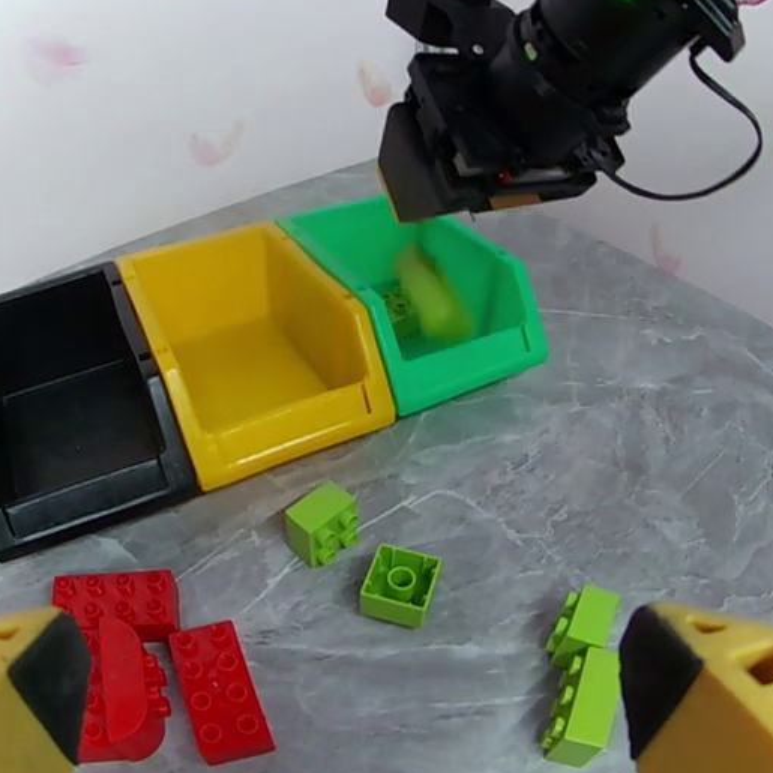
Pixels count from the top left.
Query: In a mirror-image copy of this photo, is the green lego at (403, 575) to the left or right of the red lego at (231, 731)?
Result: left
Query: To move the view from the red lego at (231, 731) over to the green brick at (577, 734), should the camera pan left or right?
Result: right
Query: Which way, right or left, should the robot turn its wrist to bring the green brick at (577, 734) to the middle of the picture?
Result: right
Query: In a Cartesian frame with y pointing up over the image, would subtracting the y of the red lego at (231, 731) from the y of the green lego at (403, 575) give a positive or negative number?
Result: positive
